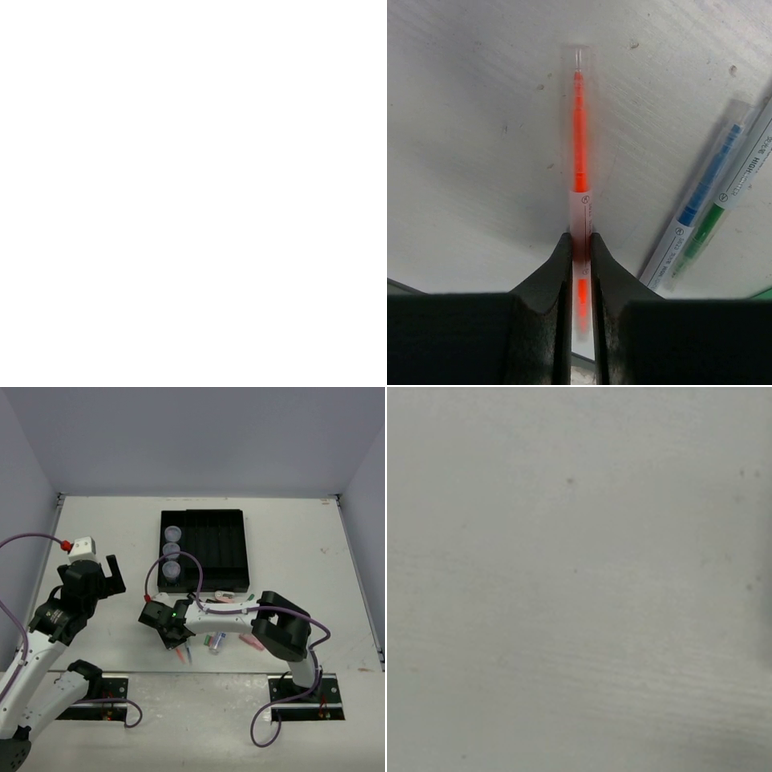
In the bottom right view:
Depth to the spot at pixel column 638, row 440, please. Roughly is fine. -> 38 centimeters
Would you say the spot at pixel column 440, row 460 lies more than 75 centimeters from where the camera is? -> Nope
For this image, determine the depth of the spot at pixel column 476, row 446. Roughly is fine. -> 37 centimeters
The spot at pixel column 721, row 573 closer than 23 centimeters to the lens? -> Nope
